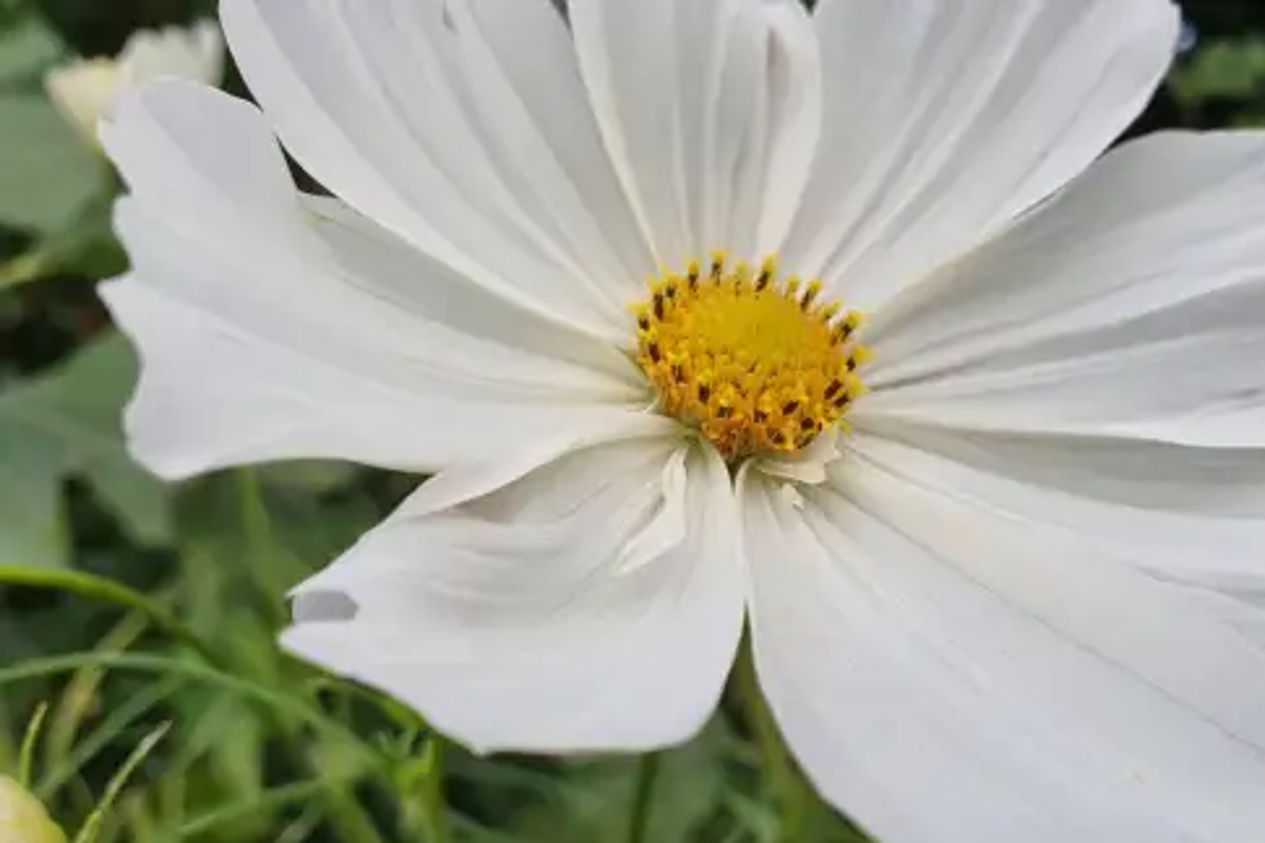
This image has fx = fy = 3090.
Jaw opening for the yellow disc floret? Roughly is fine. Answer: 15 mm.
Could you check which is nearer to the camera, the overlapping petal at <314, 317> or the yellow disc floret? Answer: The overlapping petal.
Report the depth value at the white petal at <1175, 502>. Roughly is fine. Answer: 187 mm.
